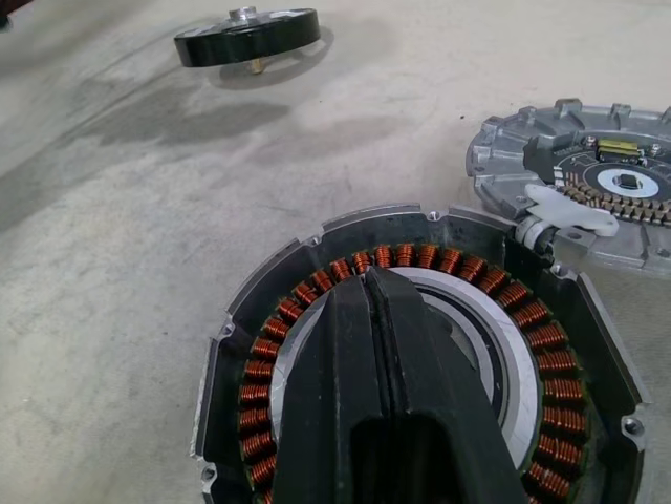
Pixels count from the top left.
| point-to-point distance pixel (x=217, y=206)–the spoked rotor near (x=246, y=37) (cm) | 9.0 |
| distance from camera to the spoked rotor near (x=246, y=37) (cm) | 20.1 |
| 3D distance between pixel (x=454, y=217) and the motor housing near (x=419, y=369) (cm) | 5.9 |
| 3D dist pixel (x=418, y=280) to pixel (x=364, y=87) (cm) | 13.7 |
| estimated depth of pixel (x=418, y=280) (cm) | 10.7 |
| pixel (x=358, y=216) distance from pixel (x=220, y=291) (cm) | 6.0 |
